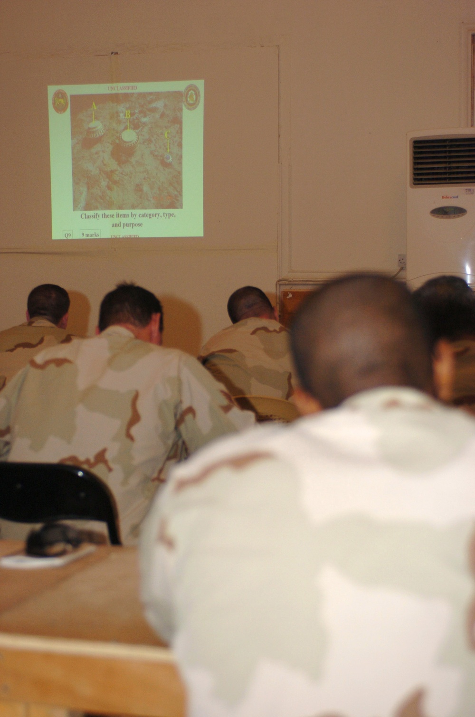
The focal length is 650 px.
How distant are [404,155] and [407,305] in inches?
163

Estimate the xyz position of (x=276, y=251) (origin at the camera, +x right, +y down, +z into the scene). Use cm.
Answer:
(28, -78, 479)

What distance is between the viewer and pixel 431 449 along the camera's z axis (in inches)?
25.9

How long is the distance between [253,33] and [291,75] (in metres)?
0.41

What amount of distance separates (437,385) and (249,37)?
14.6ft

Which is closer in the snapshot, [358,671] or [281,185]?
[358,671]

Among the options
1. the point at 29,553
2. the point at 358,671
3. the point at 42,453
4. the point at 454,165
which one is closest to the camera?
the point at 358,671

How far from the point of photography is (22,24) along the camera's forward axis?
16.3ft

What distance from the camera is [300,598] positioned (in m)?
0.61

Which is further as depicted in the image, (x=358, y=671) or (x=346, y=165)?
(x=346, y=165)

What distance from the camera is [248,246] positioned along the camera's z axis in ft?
15.8

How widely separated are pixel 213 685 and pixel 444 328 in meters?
1.34

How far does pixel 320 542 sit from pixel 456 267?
3995mm

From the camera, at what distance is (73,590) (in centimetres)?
103

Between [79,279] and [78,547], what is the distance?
4019 millimetres

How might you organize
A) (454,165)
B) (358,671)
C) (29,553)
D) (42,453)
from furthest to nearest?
1. (454,165)
2. (42,453)
3. (29,553)
4. (358,671)

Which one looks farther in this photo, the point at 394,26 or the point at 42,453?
the point at 394,26

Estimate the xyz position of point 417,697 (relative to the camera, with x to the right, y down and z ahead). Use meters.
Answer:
(0.17, 0.33, 0.63)

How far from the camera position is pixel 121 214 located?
4914 mm

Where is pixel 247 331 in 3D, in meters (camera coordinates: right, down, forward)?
(0.05, -0.13, 3.18)

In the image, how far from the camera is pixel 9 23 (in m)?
5.00

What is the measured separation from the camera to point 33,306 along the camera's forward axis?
379cm

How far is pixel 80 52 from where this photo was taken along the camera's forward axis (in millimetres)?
4914
